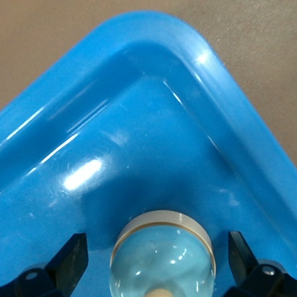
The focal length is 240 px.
Measured left/right from the fingertips, the blue bell near 163,260 sits 0.2 inches right.
